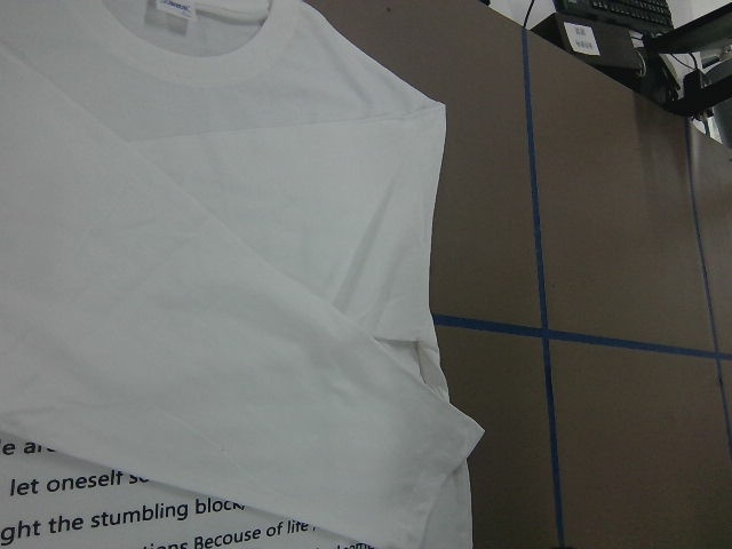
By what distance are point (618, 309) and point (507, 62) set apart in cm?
34.1

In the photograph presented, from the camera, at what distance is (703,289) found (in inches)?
32.46

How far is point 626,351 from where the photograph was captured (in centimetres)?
66.7

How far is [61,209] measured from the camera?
0.339m

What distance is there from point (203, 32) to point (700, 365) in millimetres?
776

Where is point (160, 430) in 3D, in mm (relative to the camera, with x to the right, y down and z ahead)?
(-133, 99, 344)

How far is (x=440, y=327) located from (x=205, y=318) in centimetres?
22.4

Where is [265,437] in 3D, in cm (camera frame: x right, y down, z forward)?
(-7.2, 11.5, 38.2)

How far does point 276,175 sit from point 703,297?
717 millimetres

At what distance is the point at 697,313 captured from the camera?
0.796m

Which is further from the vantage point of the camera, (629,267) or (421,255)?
(629,267)

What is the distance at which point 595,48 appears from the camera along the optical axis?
88.3 cm

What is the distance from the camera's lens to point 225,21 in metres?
0.441

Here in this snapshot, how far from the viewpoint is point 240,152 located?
0.422 meters

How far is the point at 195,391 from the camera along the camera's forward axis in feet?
1.186

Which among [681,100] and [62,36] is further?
[681,100]

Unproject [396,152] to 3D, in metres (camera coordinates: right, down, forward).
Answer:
(0.029, -0.121, 0.514)

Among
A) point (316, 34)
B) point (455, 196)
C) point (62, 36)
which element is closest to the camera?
point (62, 36)

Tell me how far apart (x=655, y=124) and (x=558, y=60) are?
0.246m

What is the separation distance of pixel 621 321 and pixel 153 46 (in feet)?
1.982

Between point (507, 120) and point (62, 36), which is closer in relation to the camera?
point (62, 36)

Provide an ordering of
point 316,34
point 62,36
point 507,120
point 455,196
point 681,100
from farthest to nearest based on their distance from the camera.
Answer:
point 681,100
point 507,120
point 455,196
point 316,34
point 62,36

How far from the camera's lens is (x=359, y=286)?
0.452 meters
